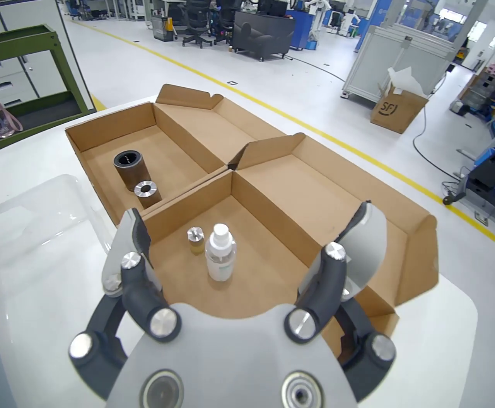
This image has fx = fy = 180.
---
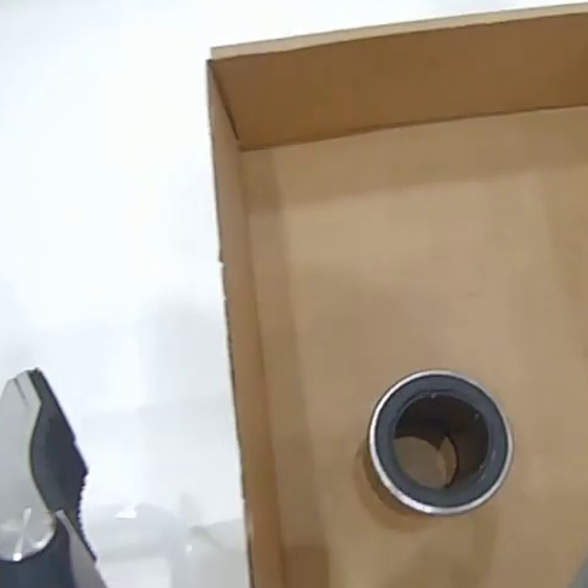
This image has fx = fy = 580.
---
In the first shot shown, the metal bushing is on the left.
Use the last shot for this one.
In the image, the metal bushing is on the right.
